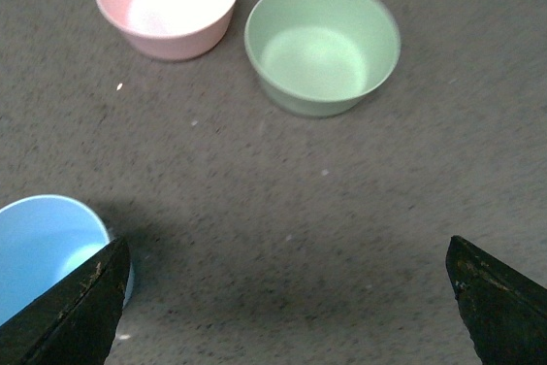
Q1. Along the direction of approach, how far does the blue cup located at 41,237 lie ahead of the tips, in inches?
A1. 4.0 inches.

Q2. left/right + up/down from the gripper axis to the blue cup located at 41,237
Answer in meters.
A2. 0.136 meters left, 0.088 meters down.

